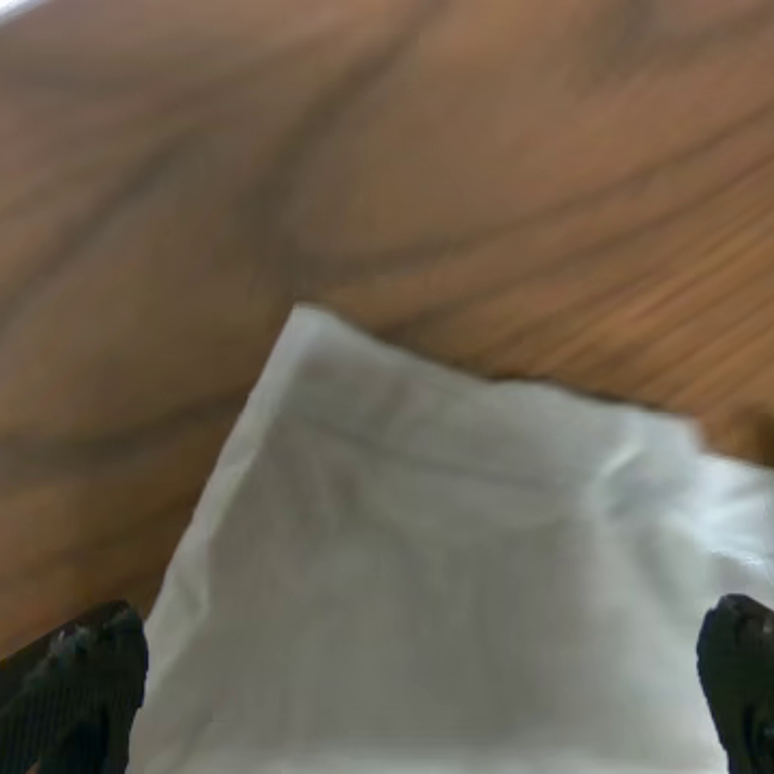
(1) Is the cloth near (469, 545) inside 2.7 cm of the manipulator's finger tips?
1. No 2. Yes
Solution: 1
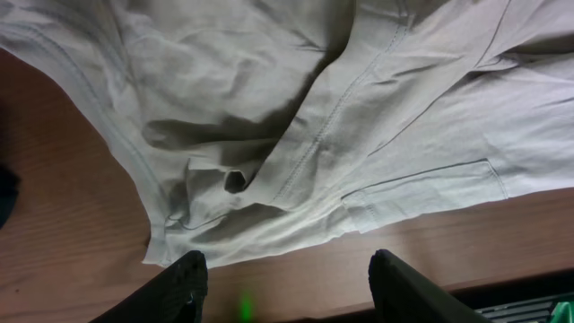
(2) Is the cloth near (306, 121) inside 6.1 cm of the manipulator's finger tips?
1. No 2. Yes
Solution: 1
